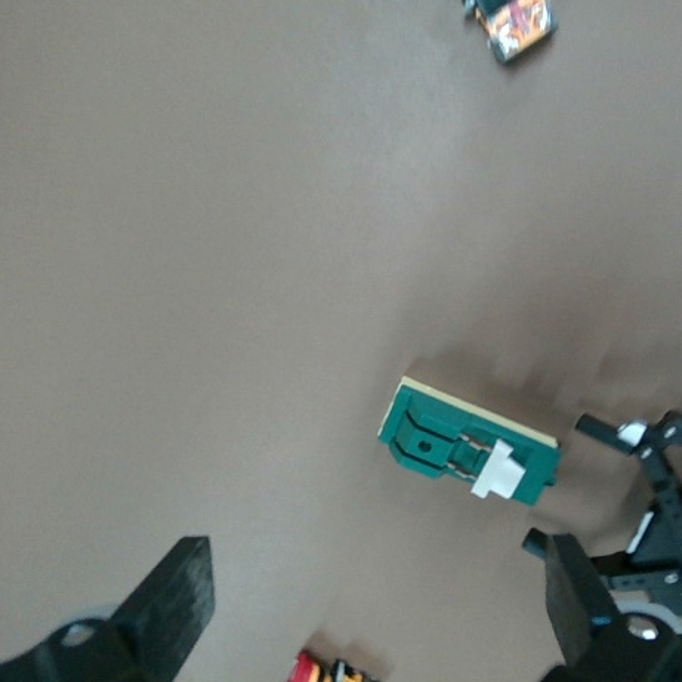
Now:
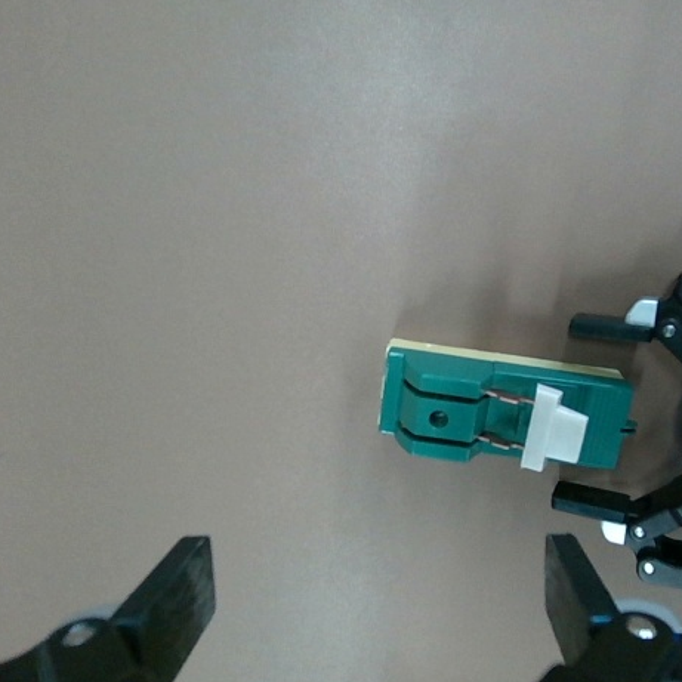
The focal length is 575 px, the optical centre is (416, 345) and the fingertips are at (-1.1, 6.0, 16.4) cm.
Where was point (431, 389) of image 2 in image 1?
[425, 426]
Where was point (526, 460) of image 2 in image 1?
[476, 488]
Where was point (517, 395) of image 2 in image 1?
[481, 443]
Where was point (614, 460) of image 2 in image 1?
[534, 502]
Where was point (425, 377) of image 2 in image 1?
[423, 417]
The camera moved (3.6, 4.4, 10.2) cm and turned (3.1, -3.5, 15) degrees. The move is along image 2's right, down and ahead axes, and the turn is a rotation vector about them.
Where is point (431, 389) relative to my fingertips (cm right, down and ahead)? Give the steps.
In image 1: (425, 426)
Lens distortion: small
Corrected for the turn = (425, 426) rotated by (-3.1, 3.5, -15) degrees = (485, 448)
Parallax in y = 448 - 389 = 59 px
Pixels from centre = 448 - 345 = 103 px
Depth = (focal length × move down - pixels from centre × move ahead) / parallax = (575 × 4.4 - 103 × 10.2) / 59 = (2530 - 1050.6) / 59 = 1479.4 / 59 = 25.1 cm
Right of the camera = (x - centre x) × depth / focal length = (431 - 416) × 25.1 / 575 = 0.7 cm
Down from the camera = (y - centre y) × depth / focal length = (389 - 345) × 25.1 / 575 = 1.9 cm
Offset = (right, down, depth) - fingertips = (0.7, 1.9, 25.1) - (-1.1, 6.0, 16.4) = (1.8, -4.1, 8.7) cm
Would closing now pinch that exact spot? no
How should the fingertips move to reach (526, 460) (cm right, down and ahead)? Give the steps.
In image 1: (476, 488)
Lens distortion: small
Corrected for the turn = (476, 488) rotated by (-3.1, 3.5, -15) degrees = (553, 497)
Parallax in y = 497 - 460 = 37 px
Pixels from centre = 497 - 345 = 152 px
Depth = (focal length × move down - pixels from centre × move ahead) / parallax = (575 × 4.4 - 152 × 10.2) / 37 = (2530 - 1550.4) / 37 = 979.6 / 37 = 26.5 cm
Right of the camera = (x - centre x) × depth / focal length = (526 - 416) × 26.5 / 575 = 5.1 cm
Down from the camera = (y - centre y) × depth / focal length = (460 - 345) × 26.5 / 575 = 5.3 cm
Offset = (right, down, depth) - fingertips = (5.1, 5.3, 26.5) - (-1.1, 6.0, 16.4) = (6.2, -0.7, 10.1) cm
Would closing now pinch that exact spot? no
